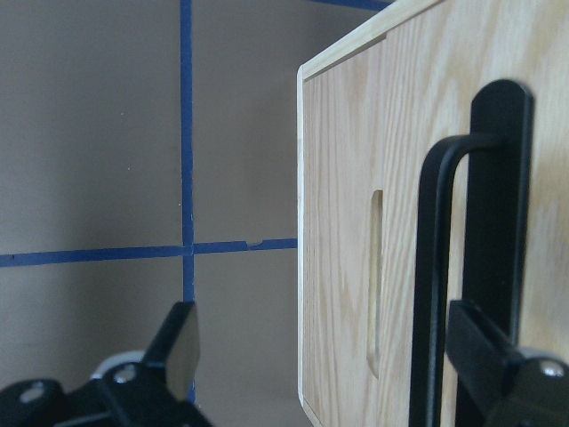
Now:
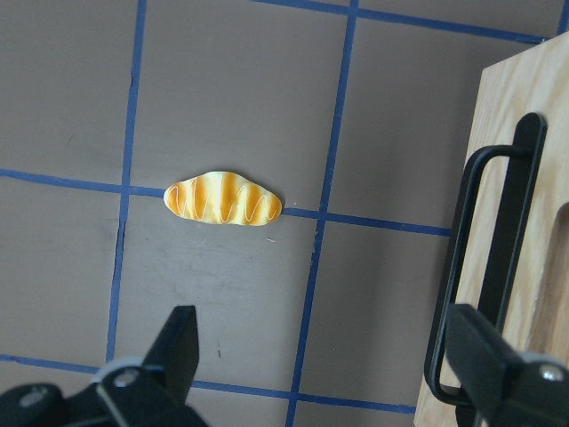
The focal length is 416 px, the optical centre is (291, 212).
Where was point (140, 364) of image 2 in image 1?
on the gripper
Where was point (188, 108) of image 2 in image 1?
out of view
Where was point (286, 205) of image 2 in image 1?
out of view
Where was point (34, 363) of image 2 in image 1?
out of view
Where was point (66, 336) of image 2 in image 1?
out of view
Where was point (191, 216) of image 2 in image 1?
out of view
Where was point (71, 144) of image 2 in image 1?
out of view
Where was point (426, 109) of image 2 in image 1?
[2, 79]
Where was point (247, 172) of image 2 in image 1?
out of view
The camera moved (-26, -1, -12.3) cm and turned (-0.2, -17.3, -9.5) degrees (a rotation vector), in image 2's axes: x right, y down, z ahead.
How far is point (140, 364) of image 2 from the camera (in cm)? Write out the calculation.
Same point in image 1: it moves with the camera, so can't triangulate
Estimated depth ≈ 10.8 cm
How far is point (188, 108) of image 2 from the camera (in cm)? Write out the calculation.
Same point in image 1: out of view, so can't triangulate
Estimated depth ≈ 49.2 cm
